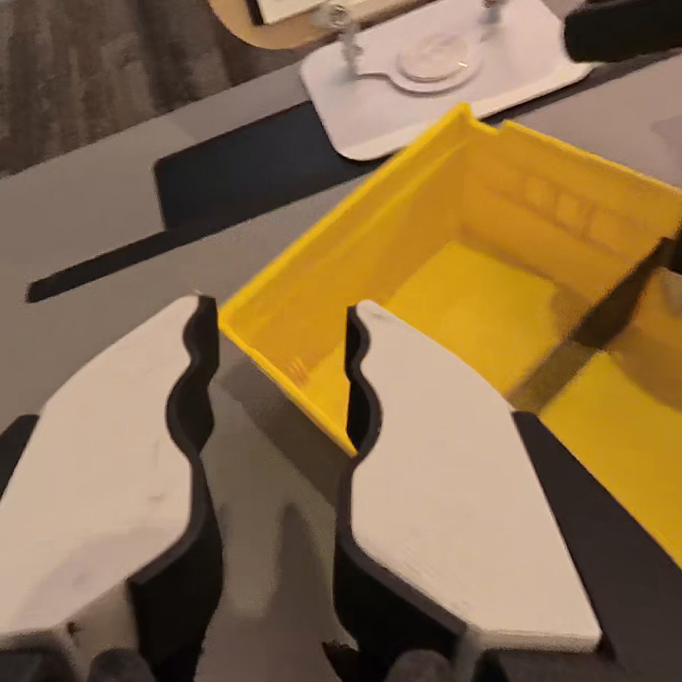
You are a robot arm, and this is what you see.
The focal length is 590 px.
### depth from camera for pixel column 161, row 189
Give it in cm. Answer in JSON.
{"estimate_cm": 54.3}

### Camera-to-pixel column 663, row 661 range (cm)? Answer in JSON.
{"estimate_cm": 6.4}

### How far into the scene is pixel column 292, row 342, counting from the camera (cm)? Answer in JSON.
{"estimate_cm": 38.2}

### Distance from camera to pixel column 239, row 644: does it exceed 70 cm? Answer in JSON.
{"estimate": false}

